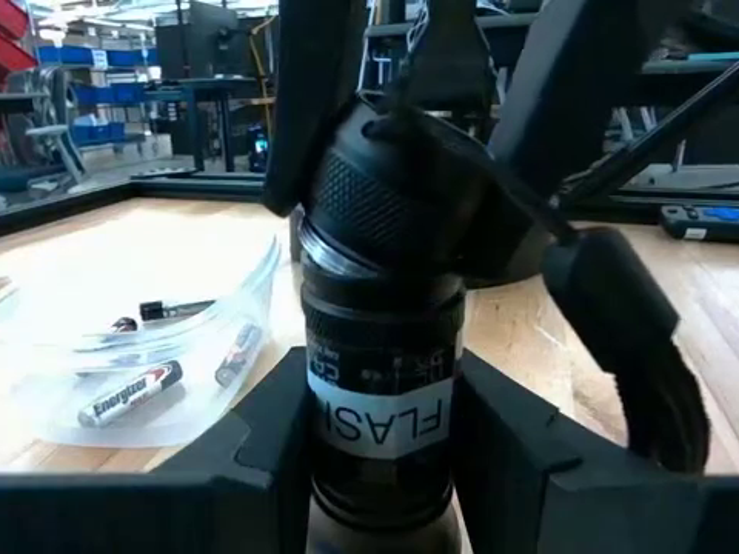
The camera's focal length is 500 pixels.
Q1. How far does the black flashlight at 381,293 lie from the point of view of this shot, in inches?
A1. 3.0 inches, roughly.

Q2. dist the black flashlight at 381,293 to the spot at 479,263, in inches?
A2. Roughly 0.6 inches in a straight line.

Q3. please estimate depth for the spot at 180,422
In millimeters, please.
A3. Maybe 179 millimeters.

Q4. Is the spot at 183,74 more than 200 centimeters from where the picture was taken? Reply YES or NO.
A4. YES

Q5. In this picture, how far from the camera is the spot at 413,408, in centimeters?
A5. 8.3 centimeters, roughly.

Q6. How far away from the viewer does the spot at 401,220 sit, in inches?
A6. It's roughly 2.8 inches from the lens.

